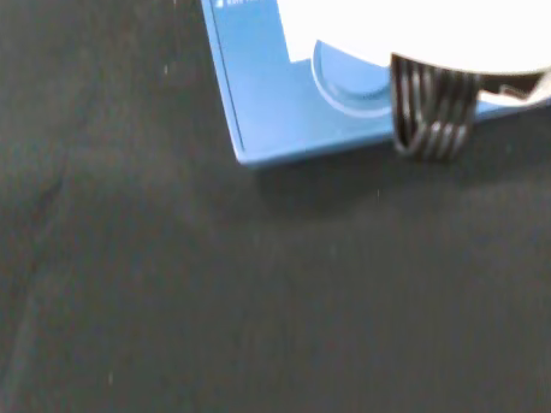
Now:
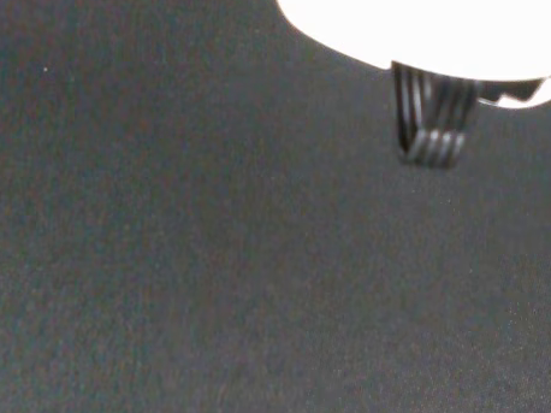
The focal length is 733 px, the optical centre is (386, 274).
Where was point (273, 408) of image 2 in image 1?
out of view
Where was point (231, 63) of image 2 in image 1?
[251, 350]
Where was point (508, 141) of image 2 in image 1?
[475, 377]
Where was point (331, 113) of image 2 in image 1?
[331, 376]
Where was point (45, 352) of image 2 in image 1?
out of view
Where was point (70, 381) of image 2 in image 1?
out of view
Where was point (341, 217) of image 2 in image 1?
out of view
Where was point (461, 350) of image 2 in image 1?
out of view
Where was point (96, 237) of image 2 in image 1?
out of view
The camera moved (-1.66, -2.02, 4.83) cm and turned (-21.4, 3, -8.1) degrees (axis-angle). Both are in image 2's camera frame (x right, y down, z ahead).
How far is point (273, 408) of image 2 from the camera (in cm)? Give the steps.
Same point in image 1: out of view, so can't triangulate
Depth ≈ 22.9 cm
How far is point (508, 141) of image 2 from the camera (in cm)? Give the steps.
Same point in image 1: (475, 377)
Lens distortion: small
Without the rotation = (475, 377) rotated by (21.4, -3, 8.1) degrees = (441, 109)
Shift in x = 441 - 508 = -67 px
Pixels from centre = 441 - 386 = 55 px
Depth = (focal length · move right - pixels from centre · move ahead) / shift = (733 · (-1.66) - 55 · 4.83) / (-67) = (-1216.78 - 265.65) / (-67) = -1482.43 / (-67) = 22.1 cm
